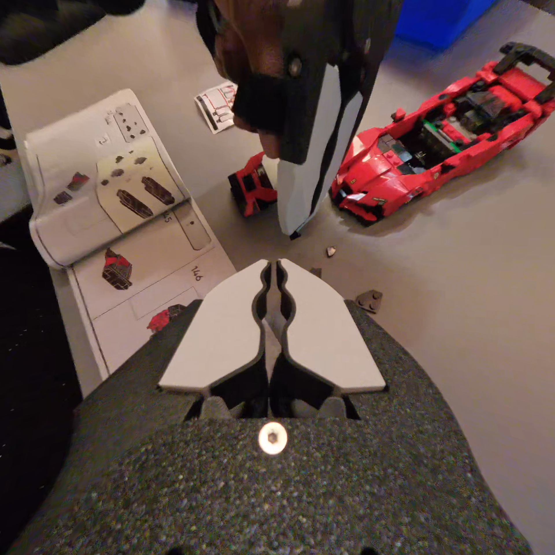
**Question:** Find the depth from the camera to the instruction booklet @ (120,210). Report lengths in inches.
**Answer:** 7.6 in

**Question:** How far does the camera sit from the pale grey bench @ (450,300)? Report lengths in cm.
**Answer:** 16.7 cm

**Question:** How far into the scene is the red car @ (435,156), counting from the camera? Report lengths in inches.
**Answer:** 7.7 in

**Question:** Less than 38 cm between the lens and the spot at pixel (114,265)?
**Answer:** Yes

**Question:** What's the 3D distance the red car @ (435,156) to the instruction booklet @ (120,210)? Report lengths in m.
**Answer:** 0.267 m

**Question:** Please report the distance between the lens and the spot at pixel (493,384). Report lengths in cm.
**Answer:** 14.8 cm

